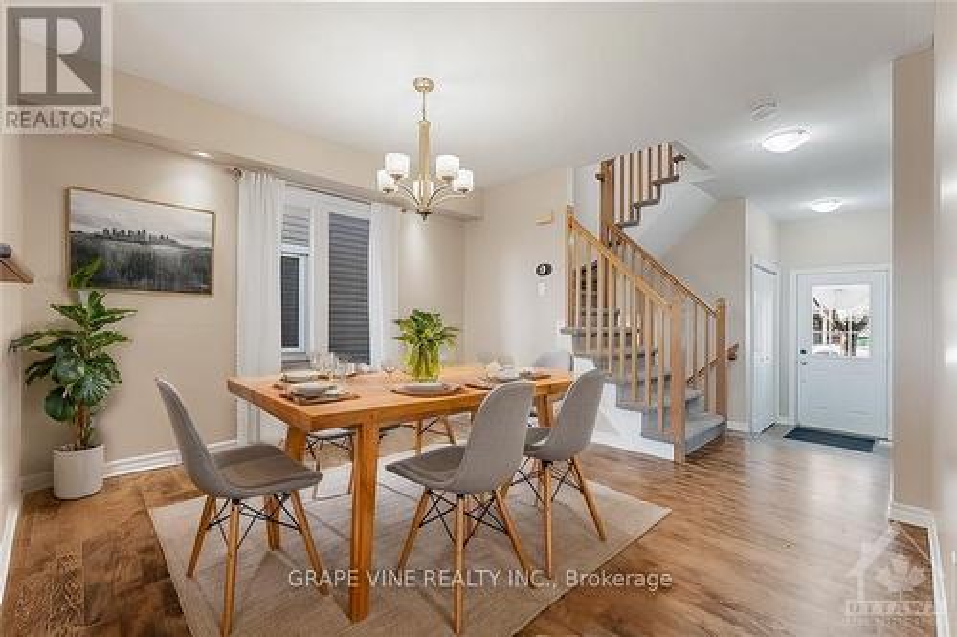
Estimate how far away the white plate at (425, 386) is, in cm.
194.6
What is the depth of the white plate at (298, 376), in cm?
223.5
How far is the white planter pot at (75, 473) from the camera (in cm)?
261.5
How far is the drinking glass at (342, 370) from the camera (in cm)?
228.4
